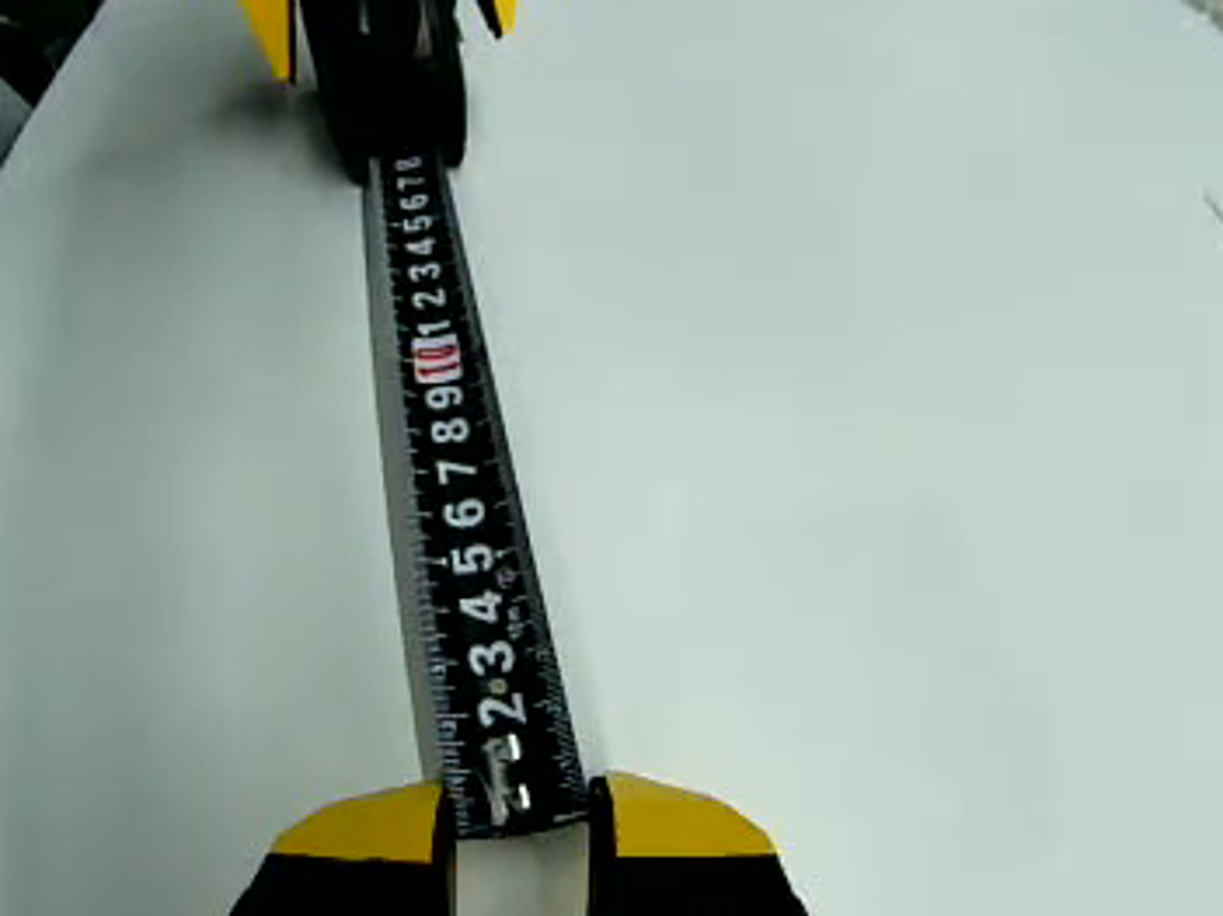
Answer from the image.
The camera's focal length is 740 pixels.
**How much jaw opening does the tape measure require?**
2.6cm

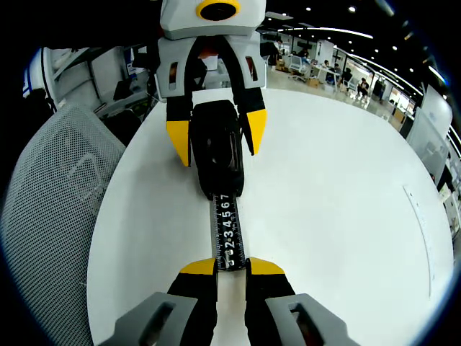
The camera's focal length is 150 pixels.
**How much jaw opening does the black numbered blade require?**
2.2cm

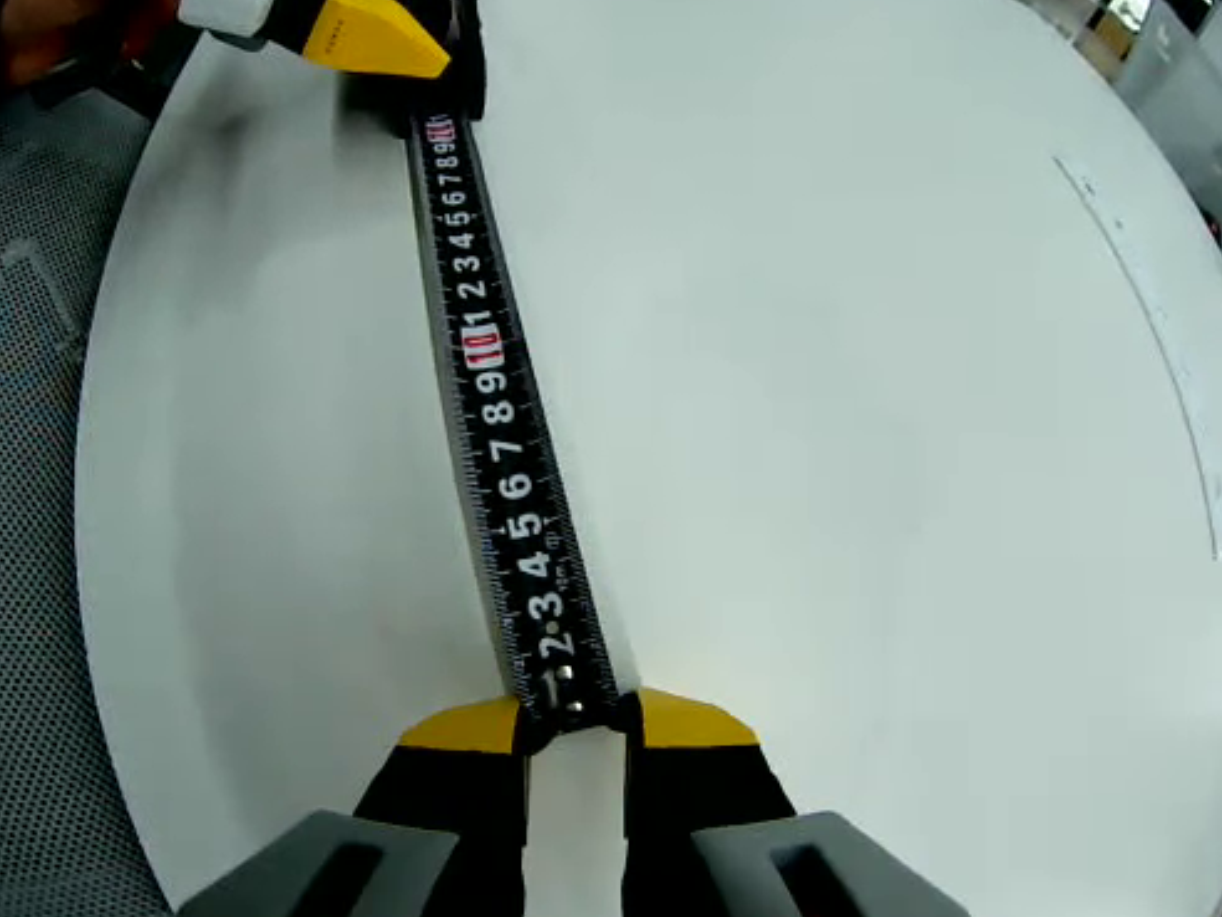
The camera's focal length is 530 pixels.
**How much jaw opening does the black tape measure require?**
2.4cm

